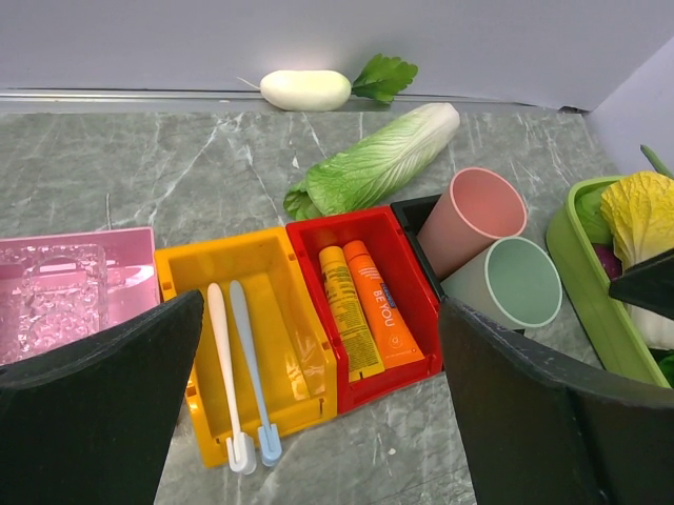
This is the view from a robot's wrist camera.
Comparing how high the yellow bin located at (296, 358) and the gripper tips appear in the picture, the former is lower.
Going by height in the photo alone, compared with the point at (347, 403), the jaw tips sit higher.
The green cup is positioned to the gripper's right.
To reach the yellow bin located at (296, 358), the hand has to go left.
